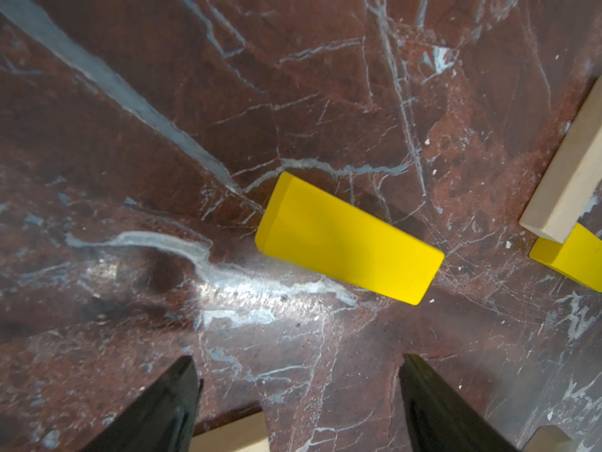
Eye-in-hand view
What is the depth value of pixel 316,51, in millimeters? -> Maybe 94 mm.
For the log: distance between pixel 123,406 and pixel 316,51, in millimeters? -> Best guess: 160 mm.
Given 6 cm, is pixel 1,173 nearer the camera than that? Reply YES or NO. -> NO
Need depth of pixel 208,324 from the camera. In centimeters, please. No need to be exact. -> It's about 11 cm away.
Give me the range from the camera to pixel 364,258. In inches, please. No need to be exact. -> About 4 in from the camera.
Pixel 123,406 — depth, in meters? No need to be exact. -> Close to 0.11 m.
